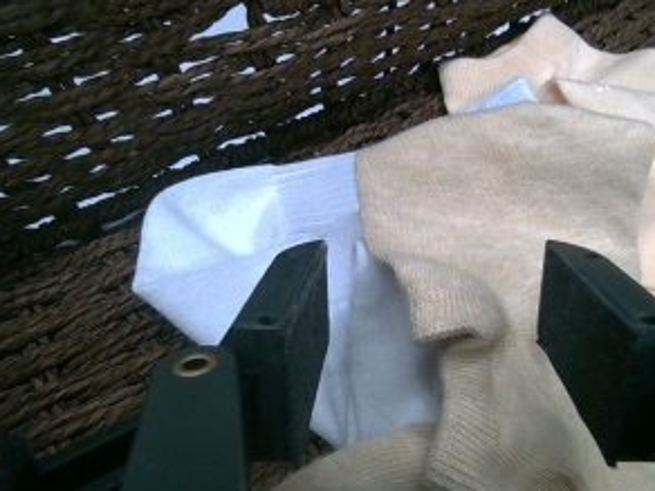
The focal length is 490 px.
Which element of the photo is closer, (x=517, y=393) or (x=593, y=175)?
(x=517, y=393)

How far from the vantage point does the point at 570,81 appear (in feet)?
0.53

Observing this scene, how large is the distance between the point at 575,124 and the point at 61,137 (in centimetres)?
14.6

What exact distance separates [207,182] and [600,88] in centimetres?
13.9

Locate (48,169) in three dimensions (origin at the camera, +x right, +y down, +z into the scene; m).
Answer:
(-0.084, -0.023, 0.158)

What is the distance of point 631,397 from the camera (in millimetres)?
66

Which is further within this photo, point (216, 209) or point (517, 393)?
point (216, 209)

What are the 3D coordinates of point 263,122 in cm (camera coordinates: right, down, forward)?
(-2.3, -4.5, 18.4)

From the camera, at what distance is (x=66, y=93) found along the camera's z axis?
14.1 cm

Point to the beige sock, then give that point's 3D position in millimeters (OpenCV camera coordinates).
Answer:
(490, 207), at (44, -10, 128)

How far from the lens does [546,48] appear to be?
194 millimetres

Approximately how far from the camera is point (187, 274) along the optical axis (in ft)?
0.49

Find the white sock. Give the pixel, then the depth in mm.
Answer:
(232, 223), 164 mm

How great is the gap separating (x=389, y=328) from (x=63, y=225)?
12.4cm

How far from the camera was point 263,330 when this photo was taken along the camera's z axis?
73 mm

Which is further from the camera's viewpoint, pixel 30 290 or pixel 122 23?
pixel 30 290

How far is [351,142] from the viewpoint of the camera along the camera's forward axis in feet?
0.62

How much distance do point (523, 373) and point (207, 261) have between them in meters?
0.10

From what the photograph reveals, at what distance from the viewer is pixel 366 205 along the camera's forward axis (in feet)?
0.40
